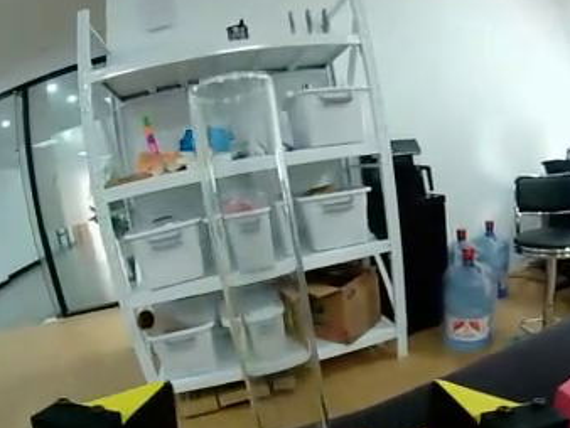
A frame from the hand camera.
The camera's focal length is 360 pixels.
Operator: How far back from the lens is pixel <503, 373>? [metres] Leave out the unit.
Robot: 0.24
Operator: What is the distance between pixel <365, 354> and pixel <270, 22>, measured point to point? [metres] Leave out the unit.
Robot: 1.78
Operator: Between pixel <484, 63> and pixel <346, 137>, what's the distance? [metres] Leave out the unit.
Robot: 1.37
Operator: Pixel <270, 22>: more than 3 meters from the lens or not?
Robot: no
